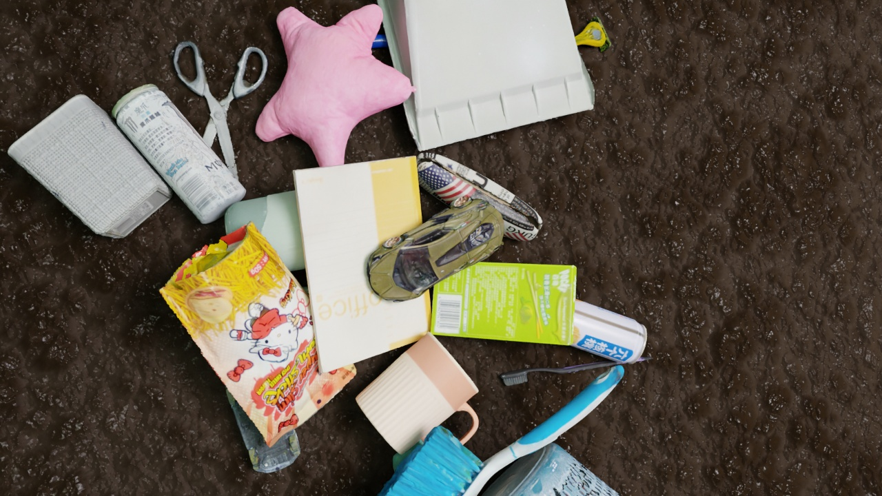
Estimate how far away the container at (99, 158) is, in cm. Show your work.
Edge pixels: (44, 118), (137, 226)
Physical size ≈ 14.5 cm
Apparent size = √((137 − 44)² + (226 − 118)²) = 143 px
Focal length ≈ 630 px
Distance from the camera = focal length × physical size / apparent size = 630 × 14.5 / 143 = 63.9 cm
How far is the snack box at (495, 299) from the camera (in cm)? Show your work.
Edge pixels: (432, 297), (574, 305)
Physical size ≈ 15.7 cm
Apparent size = √((574 − 432)² + (305 − 297)²) = 142 px
Distance from the camera = focal length × physical size / apparent size = 630 × 15.7 / 142 = 69.7 cm
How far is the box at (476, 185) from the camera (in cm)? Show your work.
Edge pixels: (416, 160), (540, 229)
Physical size ≈ 16.0 cm
Apparent size = √((540 − 416)² + (229 − 160)²) = 142 px
Distance from the camera = focal length × physical size / apparent size = 630 × 16.0 / 142 = 71.0 cm
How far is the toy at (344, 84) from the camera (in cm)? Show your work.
Edge pixels: (342, 17), (342, 164)
Physical size ≈ 16.0 cm
Apparent size = 164 − 17 = 147 px
Distance from the camera = focal length × physical size / apparent size = 630 × 16.0 / 147 = 68.6 cm
